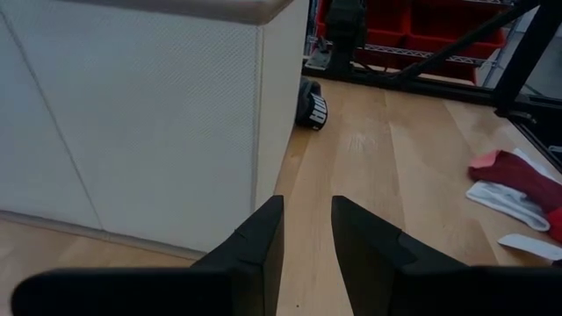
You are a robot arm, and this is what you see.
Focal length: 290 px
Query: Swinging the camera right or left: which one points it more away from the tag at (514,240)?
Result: left
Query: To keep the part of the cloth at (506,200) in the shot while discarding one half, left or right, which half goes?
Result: left
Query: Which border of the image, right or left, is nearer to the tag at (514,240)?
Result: right
